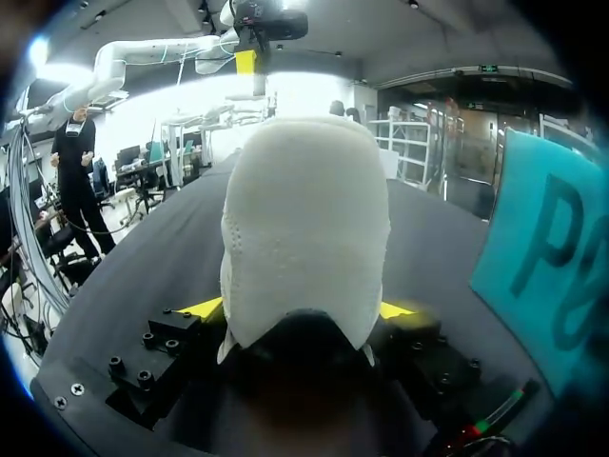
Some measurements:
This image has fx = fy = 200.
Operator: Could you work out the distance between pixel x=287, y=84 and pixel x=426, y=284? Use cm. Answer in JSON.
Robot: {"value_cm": 499.7}
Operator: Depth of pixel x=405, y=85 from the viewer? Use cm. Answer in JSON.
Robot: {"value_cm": 344.5}
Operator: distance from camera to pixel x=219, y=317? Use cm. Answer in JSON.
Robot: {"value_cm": 8.5}
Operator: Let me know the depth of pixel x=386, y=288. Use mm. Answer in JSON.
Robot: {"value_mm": 155}
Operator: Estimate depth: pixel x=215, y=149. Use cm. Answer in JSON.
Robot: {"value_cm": 358.6}
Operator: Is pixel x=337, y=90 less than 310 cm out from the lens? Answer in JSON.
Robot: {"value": false}
